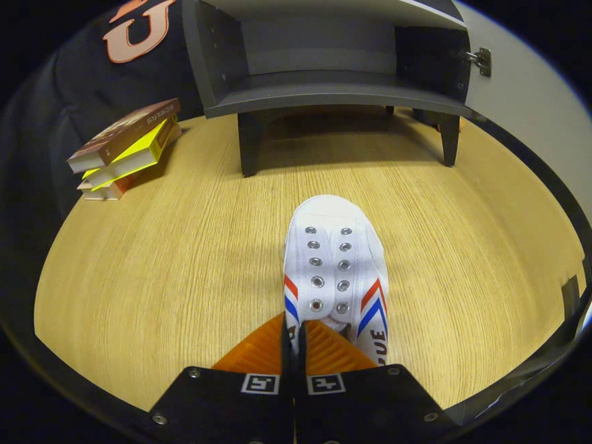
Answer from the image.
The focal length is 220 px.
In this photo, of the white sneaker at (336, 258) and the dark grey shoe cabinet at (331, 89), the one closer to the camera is the white sneaker.
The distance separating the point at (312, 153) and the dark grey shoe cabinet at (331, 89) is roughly 131 millimeters.
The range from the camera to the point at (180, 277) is 202 millimeters.
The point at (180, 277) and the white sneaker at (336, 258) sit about 160 millimeters from each other.
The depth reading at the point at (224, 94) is 221 millimeters.
